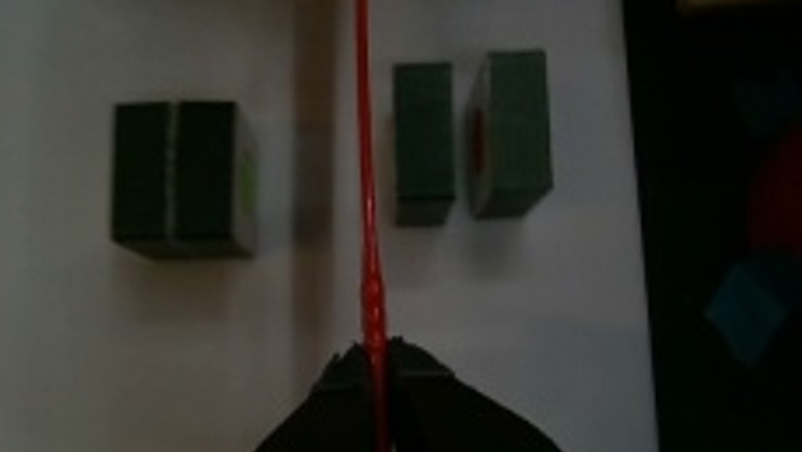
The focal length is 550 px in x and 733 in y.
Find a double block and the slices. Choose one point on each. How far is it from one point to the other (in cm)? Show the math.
Double block: at (180, 176), depth ≈ 17.3 cm
Slices: at (425, 141), depth ≈ 18.0 cm
Gap across the image ≈ 7.9 cm
Depth gap = 18.0 - 17.3 = 0.7 cm
Total distance = √(gap across the image² + depth gap²) = √(7.9² + 0.7²) = 7.9 cm
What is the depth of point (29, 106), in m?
0.221
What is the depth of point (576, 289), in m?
0.205
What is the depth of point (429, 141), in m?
0.180
